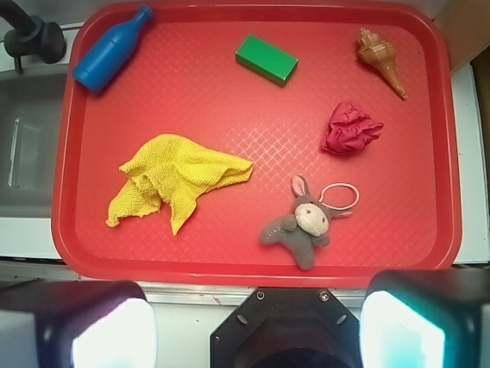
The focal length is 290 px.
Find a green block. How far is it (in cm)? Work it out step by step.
Pixel: (269, 61)
Endpoints: (240, 46), (292, 74)
Span in the image = √((292 − 240)² + (74 − 46)²) = 59 px
Real span ≈ 6.4 cm
Depth = focal length × real span ÷ span in the image = 290 × 6.4 ÷ 59 = 31.5 cm
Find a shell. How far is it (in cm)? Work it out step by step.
Pixel: (377, 52)
Endpoints: (377, 70), (394, 52)
Span in the image = √((394 − 377)² + (70 − 52)²) = 25 px
Real span ≈ 2.4 cm
Depth = focal length × real span ÷ span in the image = 290 × 2.4 ÷ 25 = 27.8 cm
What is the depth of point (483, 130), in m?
0.30
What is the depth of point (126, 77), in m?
0.32
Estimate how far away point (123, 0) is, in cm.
31.4
